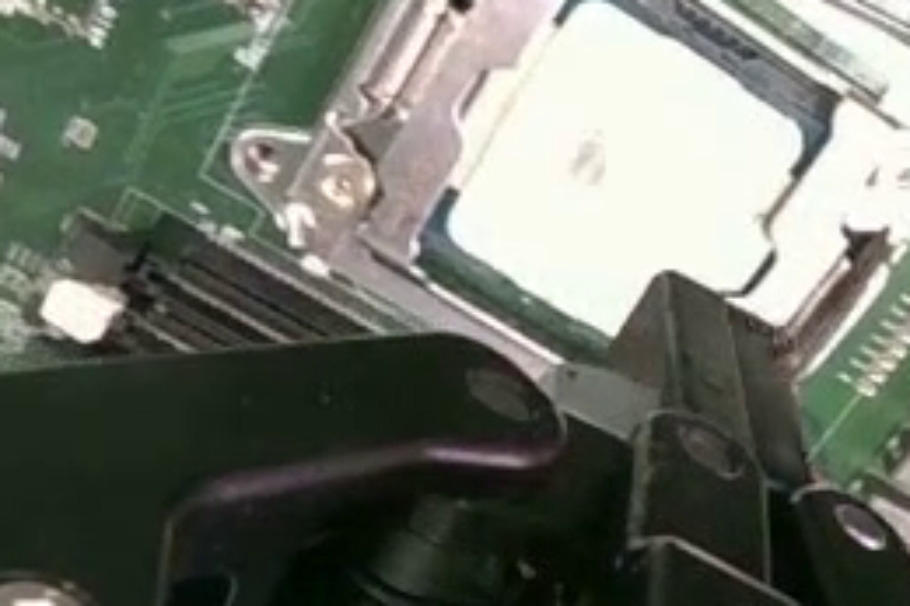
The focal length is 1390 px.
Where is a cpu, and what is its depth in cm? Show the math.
Location: (624, 162)
Edges: (508, 102), (755, 274)
Apparent span = sqrt((755 - 508)**2 + (274 - 102)**2) = 301 px
True span ~ 4.5 cm
Depth = focal length * true span / apparent span = 1390 * 4.5 / 301 = 20.8 cm
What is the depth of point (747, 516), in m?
0.12
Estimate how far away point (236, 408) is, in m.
0.10
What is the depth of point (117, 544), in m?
0.08
